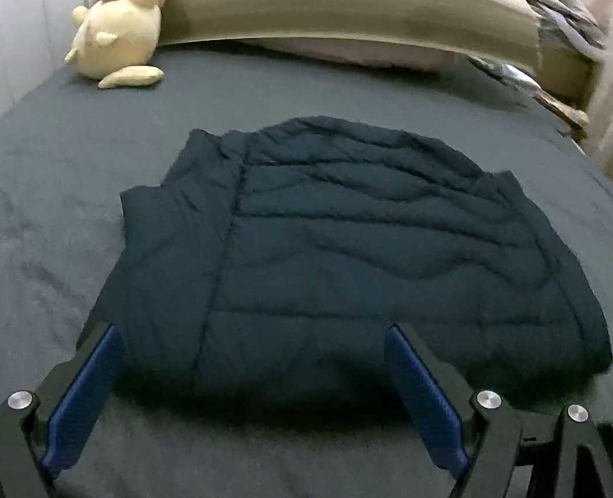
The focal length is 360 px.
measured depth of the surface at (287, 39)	27.7 in
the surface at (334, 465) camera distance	8.2 in
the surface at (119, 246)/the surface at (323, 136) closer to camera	The surface at (119, 246)
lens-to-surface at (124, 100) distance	18.4 in
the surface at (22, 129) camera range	15.0 in
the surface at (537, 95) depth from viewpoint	40.7 in
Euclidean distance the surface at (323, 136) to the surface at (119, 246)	9.0 in
